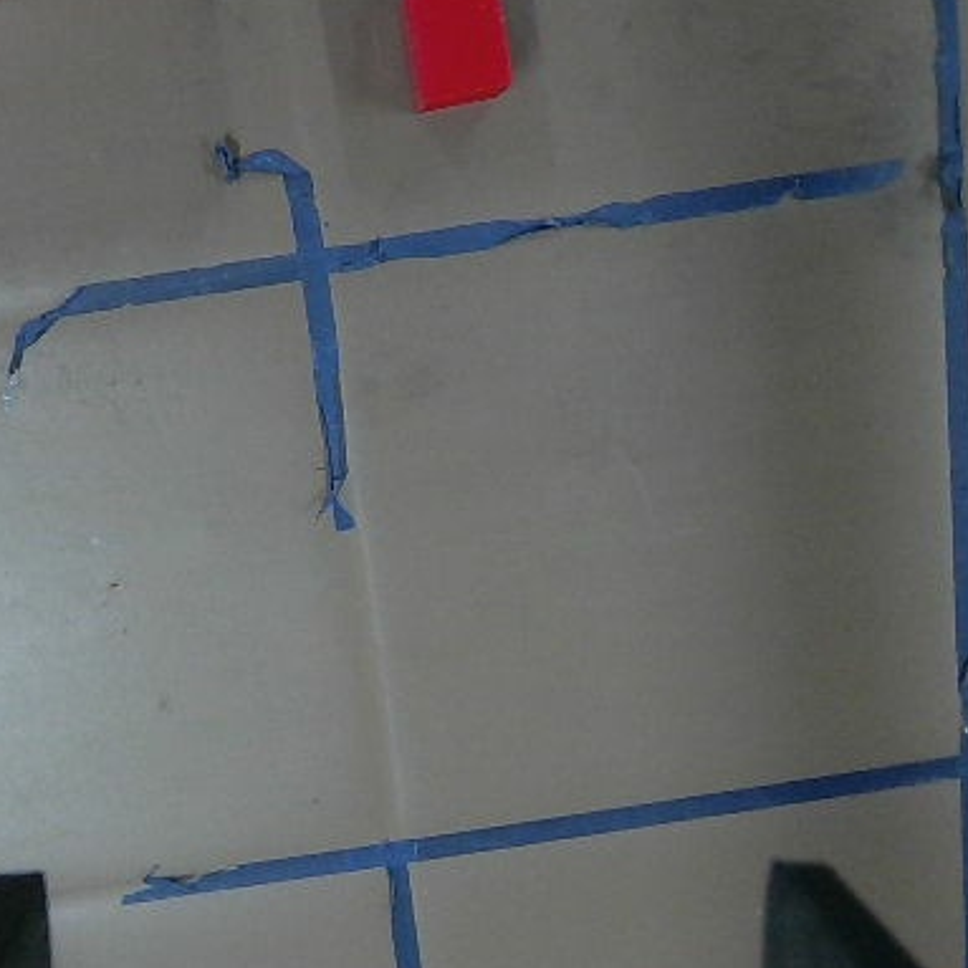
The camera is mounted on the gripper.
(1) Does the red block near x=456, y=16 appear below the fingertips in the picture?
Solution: no
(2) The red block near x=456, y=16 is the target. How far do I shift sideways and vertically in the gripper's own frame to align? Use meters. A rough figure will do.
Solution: right by 0.03 meters and up by 0.18 meters
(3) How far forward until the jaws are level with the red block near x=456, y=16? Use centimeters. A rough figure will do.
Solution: approximately 25 centimeters
